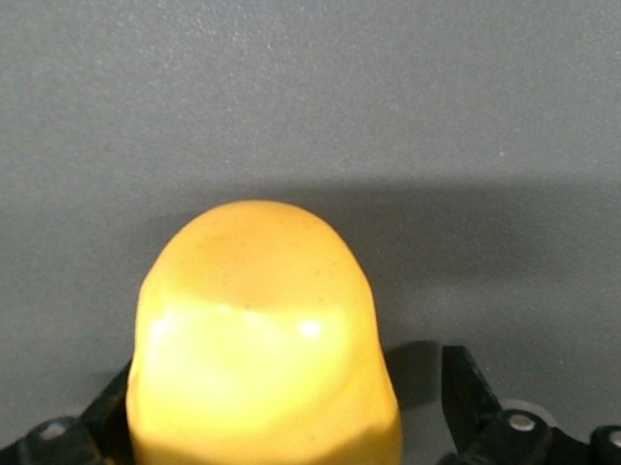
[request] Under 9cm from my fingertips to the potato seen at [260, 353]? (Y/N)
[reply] Y
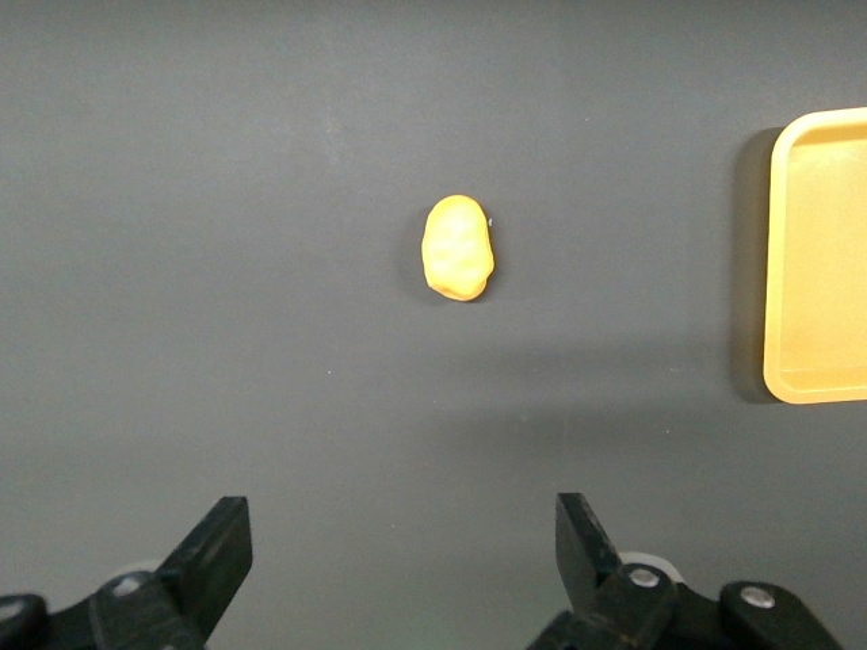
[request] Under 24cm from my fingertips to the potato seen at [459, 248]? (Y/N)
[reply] N
